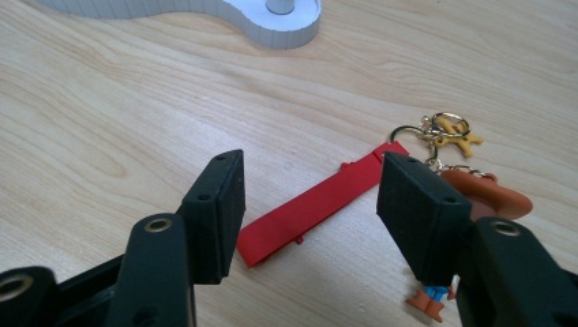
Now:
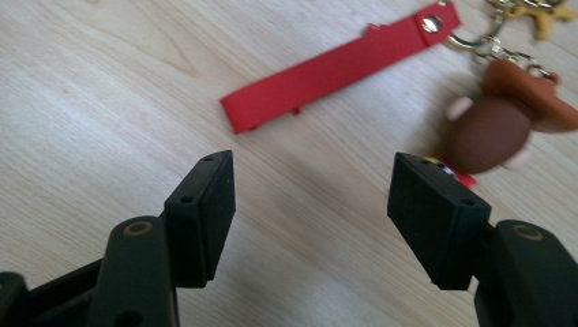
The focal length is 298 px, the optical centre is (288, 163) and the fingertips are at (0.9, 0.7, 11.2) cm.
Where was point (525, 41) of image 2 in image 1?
[458, 159]
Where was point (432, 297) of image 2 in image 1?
out of view
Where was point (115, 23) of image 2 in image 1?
[137, 189]
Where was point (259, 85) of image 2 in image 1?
[264, 218]
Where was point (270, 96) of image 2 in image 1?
[275, 227]
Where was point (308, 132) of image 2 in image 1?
[312, 259]
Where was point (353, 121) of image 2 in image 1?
[351, 242]
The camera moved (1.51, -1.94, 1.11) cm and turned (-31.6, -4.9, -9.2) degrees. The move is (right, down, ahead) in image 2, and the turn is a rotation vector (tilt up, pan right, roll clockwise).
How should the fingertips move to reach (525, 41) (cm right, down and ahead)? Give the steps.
Same point in image 1: (458, 159)
Lens distortion: small, but the shift is too small to rely on once the turn is undone
Estimated depth ≈ 13.5 cm
Right of the camera ≈ 10.9 cm
Down from the camera ≈ -5.6 cm
From the fingertips = (right, down, depth) - fingertips = (10.9, -5.6, 13.5) - (0.9, 0.7, 11.2) = (10.0, -6.3, 2.3) cm
If I closed now, would that point be between the fingertips? no
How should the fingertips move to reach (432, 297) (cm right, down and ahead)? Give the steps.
Same point in image 1: out of view, so can't triangulate
Estimated depth ≈ 14.4 cm
Right of the camera ≈ 7.1 cm
Down from the camera ≈ 6.6 cm
From the fingertips = (right, down, depth) - fingertips = (7.1, 6.6, 14.4) - (0.9, 0.7, 11.2) = (6.2, 5.9, 3.2) cm
If I closed now, would that point be between the fingertips? no
